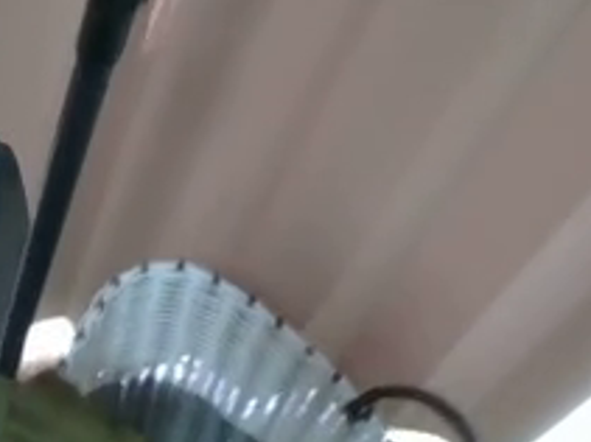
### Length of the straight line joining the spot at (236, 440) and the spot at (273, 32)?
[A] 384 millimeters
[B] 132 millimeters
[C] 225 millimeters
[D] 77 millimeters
[A]

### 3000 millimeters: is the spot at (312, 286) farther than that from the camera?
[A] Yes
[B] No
[B]

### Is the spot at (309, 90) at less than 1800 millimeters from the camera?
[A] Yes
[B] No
[A]

